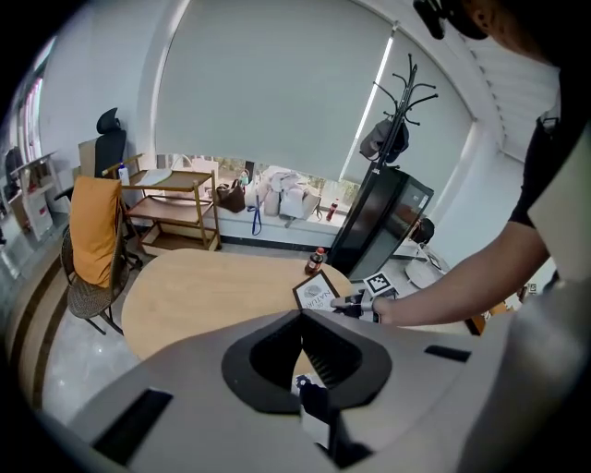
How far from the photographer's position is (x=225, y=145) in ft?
3.017

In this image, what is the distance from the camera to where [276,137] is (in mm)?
951

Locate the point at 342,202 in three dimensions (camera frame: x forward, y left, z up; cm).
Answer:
(150.9, -49.4, 39.4)

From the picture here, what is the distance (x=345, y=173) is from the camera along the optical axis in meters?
1.215

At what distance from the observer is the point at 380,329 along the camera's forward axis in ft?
0.222

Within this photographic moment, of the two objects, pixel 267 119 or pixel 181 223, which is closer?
pixel 181 223

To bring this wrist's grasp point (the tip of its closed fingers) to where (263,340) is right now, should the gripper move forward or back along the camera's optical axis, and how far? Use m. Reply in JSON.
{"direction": "back", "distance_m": 0.045}

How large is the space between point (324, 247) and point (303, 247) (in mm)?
236

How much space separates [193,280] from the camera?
0.464m

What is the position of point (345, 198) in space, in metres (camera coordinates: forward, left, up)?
(1.482, -0.531, 0.442)

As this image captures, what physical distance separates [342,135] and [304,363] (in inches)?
57.42

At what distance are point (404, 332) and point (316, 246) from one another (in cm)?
140.0

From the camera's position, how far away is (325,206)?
4.856 feet

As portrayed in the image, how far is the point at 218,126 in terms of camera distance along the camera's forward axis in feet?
2.672

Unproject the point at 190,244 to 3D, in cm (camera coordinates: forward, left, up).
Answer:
(101.7, 91.6, -5.7)

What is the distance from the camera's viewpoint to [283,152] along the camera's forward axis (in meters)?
1.035

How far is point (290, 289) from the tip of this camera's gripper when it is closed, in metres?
0.493

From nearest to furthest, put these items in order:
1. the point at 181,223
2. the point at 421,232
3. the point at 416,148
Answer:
the point at 181,223
the point at 416,148
the point at 421,232

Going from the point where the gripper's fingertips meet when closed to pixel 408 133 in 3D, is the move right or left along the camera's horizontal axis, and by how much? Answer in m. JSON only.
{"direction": "right", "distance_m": 0.645}

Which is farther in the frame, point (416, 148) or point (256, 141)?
point (416, 148)

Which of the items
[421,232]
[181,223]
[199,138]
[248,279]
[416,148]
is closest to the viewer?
[248,279]

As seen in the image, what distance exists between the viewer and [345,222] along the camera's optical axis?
1.049m

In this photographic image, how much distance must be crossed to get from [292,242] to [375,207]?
2.660 feet

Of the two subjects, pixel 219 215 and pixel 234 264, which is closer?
pixel 234 264

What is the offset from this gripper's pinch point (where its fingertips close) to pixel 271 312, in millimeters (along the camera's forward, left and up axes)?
(358, 107, -221)

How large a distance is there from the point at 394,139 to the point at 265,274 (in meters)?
0.996

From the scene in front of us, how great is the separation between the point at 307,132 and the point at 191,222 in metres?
1.057
